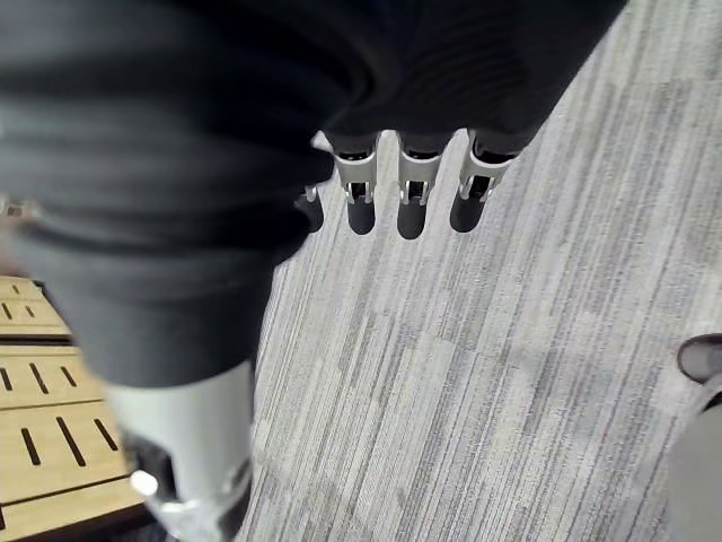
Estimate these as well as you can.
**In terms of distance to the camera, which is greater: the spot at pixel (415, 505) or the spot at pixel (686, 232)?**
The spot at pixel (415, 505) lies farther out.

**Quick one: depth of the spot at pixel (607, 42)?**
Somewhere near 0.548 meters.

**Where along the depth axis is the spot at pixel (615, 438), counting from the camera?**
The spot at pixel (615, 438) sits about 0.493 meters away.

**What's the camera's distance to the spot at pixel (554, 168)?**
About 0.578 meters from the camera.

